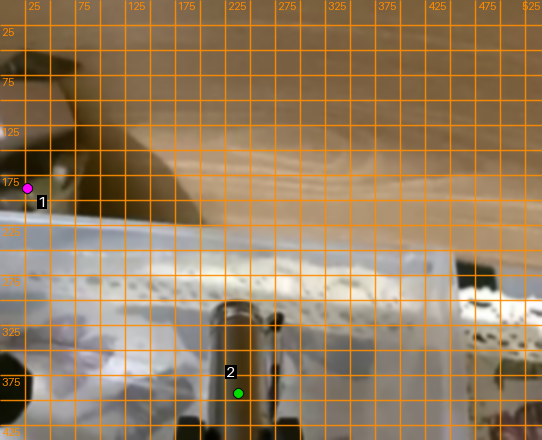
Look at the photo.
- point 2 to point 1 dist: 193 mm
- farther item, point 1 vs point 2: point 1
